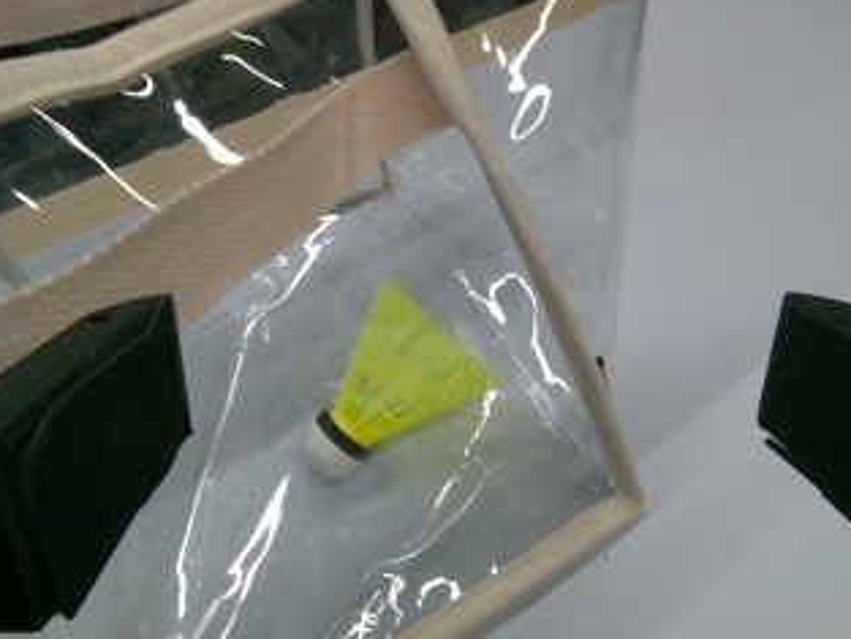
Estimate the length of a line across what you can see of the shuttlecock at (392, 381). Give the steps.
Real size ≈ 7.8 cm
Opposite edges: (314, 466), (442, 329)
Size in pixels = sqrt((442 - 314)^2 + (466 - 329)^2) = 187 px
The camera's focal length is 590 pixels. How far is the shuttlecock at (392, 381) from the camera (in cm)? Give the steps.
Depth = focal length * real size / size in pixels = 590 * 7.8 / 187 = 24.6 cm
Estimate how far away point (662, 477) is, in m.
0.238
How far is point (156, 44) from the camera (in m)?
0.139
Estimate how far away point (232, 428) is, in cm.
26.9
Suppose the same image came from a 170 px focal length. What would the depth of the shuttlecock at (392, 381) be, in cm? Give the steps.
Depth = focal length * real size / size in pixels = 170 * 7.8 / 187 = 7.1 cm
